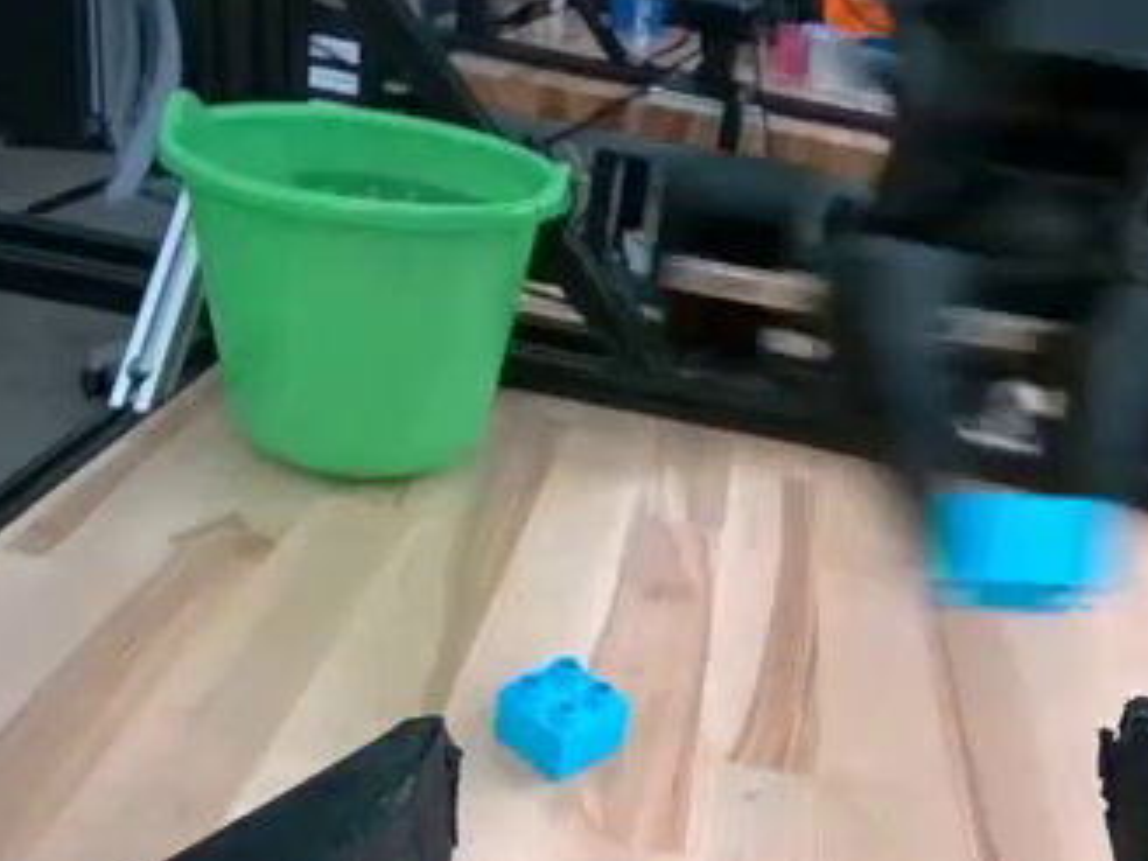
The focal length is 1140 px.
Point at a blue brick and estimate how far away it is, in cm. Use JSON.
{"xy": [565, 712], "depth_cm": 36.5}
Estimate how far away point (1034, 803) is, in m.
0.399
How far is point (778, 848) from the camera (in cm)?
35.8
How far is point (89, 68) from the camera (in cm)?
346.7
